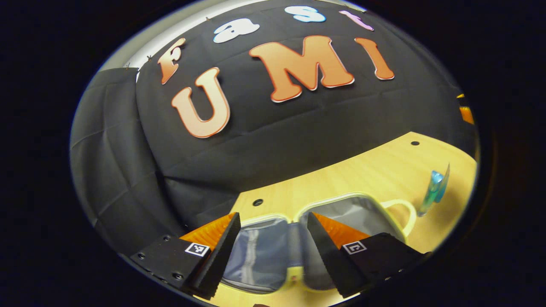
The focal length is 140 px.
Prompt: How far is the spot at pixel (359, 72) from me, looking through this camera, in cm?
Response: It's roughly 42.4 cm from the lens.

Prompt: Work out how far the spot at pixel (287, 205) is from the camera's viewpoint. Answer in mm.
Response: Approximately 521 mm.

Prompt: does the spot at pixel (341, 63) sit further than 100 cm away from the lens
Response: No.

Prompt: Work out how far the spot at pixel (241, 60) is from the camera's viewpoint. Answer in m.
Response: Close to 0.421 m.

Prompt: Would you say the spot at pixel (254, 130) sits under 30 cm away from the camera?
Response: No.

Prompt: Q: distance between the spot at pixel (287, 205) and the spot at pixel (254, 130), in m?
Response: Looks like 0.382 m.

